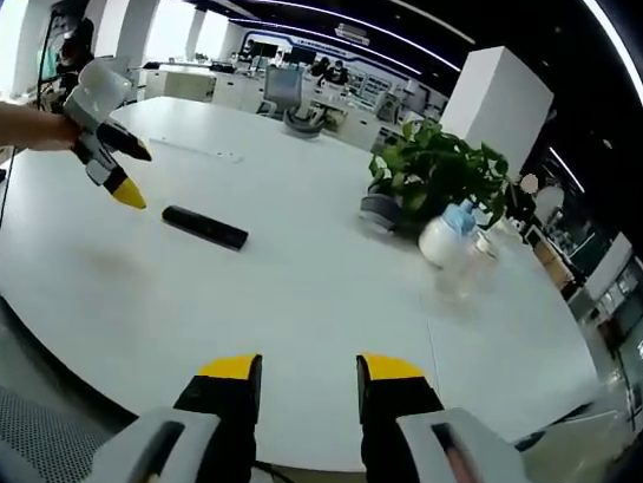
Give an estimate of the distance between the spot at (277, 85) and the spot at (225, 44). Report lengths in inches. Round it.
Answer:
168
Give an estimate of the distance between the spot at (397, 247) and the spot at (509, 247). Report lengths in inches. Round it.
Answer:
31
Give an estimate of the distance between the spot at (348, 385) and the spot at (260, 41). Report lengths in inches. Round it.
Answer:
242
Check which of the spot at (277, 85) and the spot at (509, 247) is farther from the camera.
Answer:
spot at (277, 85)
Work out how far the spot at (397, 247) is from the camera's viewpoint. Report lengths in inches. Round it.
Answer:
21
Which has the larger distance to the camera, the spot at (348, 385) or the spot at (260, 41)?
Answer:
spot at (260, 41)
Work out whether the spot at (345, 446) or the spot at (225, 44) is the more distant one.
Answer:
spot at (225, 44)
